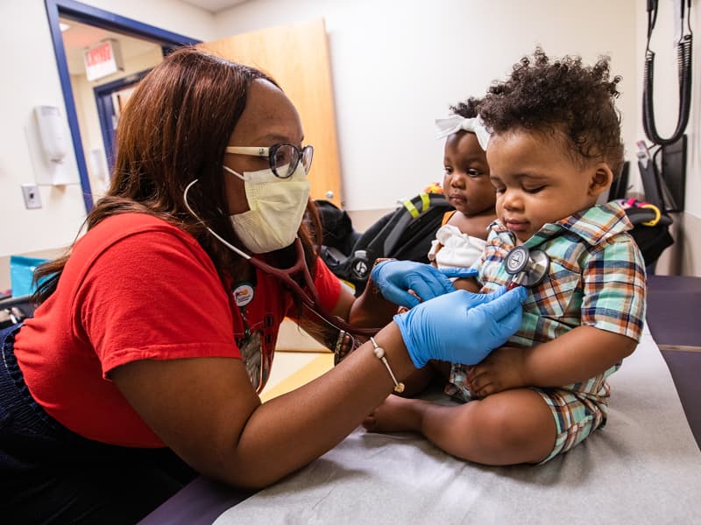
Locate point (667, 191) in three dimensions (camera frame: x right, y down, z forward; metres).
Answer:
(1.45, -0.33, 2.01)

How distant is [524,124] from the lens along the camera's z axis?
84cm

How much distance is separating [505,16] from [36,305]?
129 inches

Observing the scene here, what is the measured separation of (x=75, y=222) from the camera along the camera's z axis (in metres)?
2.92

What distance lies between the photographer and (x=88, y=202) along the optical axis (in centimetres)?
306

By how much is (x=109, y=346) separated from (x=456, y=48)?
3328 mm

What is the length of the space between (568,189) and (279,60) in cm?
338

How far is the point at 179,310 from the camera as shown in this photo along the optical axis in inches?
25.0

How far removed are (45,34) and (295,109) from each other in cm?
274

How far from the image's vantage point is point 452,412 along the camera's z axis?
799 millimetres

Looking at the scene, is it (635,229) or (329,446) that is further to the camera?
(635,229)

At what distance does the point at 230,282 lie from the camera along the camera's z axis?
853 millimetres

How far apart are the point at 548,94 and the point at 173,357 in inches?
31.4

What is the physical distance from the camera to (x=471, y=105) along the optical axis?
145 centimetres

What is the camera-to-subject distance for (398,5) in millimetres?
3369

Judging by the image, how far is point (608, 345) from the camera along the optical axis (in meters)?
0.73

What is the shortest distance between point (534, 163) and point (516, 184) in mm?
58

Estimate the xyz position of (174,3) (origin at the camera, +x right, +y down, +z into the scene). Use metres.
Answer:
(-1.48, -2.19, 3.71)

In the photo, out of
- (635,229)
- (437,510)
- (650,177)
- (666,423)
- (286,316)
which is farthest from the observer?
(650,177)

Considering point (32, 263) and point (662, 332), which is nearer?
point (662, 332)

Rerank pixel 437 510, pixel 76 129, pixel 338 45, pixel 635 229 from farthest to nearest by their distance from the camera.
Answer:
pixel 338 45 > pixel 76 129 > pixel 635 229 > pixel 437 510

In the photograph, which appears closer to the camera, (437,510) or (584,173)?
(437,510)

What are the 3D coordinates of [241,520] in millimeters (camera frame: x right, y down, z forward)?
(-151, 357, 608)
